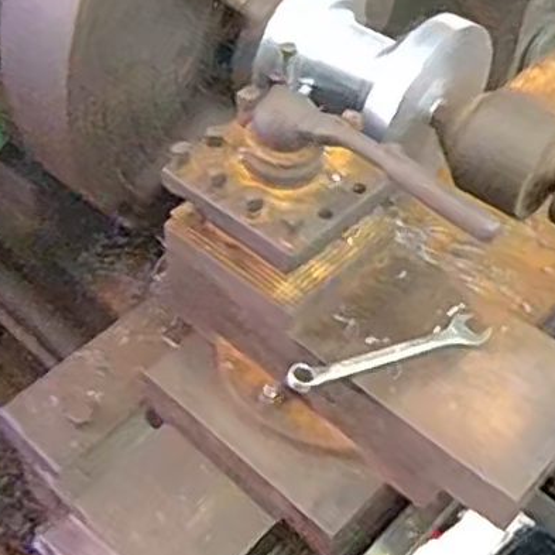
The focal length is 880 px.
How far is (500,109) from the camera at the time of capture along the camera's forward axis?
0.738 meters

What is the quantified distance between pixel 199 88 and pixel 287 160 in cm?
22.9

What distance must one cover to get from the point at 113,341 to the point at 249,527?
0.774 feet

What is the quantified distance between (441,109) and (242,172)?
8.61 inches

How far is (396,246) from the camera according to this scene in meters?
0.741

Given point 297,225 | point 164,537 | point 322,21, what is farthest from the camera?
point 322,21

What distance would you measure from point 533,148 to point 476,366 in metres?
0.184

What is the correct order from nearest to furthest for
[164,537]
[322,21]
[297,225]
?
1. [297,225]
2. [164,537]
3. [322,21]

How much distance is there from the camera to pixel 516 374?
673 millimetres

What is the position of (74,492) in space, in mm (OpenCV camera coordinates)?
(-170, 179, 742)

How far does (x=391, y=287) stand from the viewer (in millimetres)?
722

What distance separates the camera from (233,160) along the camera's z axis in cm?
68.1

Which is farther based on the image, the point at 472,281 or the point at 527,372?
the point at 472,281

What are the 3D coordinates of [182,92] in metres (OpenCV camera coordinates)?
(-0.092, -0.181, 0.847)

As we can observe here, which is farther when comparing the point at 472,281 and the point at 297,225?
the point at 472,281

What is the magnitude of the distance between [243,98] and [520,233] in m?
0.331

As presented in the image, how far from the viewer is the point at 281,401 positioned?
0.729 metres

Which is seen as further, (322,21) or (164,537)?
(322,21)

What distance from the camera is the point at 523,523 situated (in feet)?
2.389

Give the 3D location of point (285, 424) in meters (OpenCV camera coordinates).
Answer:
(0.006, 0.118, 0.733)

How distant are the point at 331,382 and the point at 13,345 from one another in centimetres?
81.2

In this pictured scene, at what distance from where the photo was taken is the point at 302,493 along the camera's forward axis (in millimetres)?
701

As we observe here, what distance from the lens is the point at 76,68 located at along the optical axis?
2.436ft
